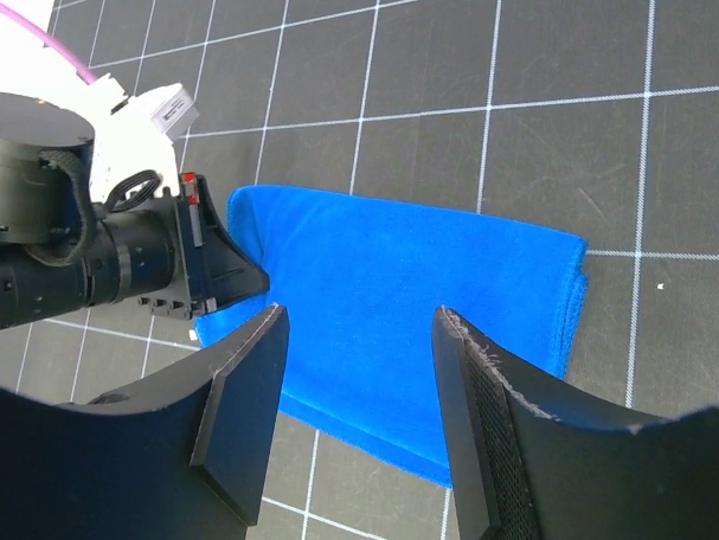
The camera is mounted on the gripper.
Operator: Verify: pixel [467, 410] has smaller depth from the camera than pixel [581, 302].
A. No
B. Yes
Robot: B.
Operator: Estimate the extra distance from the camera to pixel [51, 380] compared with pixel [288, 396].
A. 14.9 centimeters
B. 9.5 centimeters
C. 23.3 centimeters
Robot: A.
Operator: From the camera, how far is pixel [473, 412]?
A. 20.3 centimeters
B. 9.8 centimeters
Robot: B.
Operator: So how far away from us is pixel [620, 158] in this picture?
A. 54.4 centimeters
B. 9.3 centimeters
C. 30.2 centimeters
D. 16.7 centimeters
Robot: C.
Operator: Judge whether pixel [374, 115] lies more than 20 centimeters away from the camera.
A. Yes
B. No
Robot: A.
